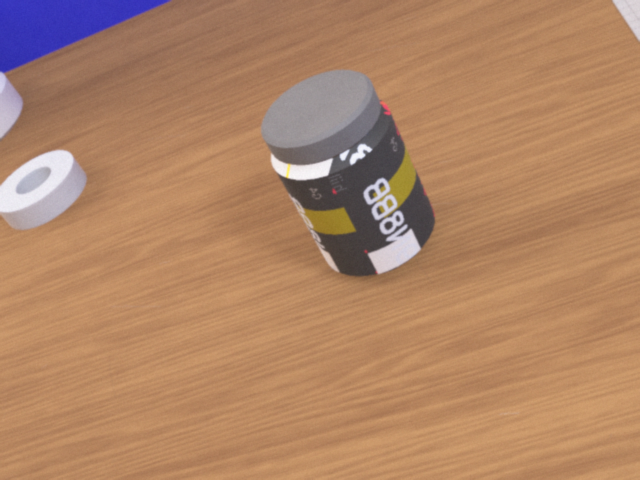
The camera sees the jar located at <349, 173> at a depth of 42.9 cm.
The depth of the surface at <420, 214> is 46.5 cm.
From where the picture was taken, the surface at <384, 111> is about 44.4 cm away.
